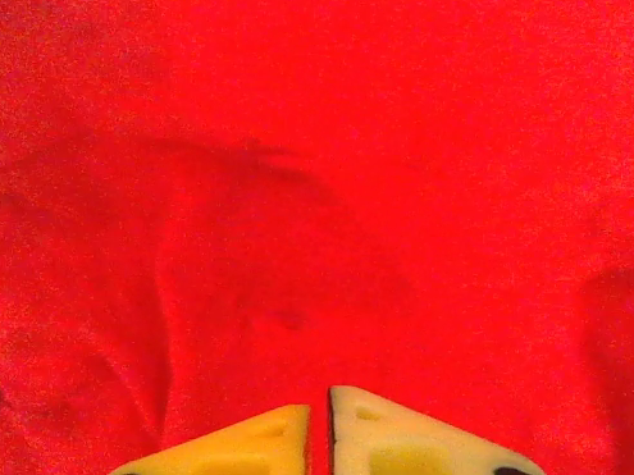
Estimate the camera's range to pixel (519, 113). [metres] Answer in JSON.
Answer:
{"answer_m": 0.116}
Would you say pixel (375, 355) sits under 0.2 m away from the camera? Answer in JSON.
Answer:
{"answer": true}
